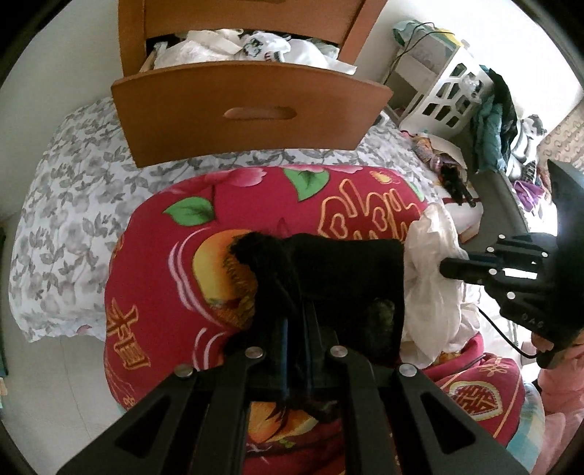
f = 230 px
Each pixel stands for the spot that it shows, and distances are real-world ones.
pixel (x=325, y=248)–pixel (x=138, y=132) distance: 27.1 cm.
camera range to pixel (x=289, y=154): 49.5 cm.
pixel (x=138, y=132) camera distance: 20.6 cm.
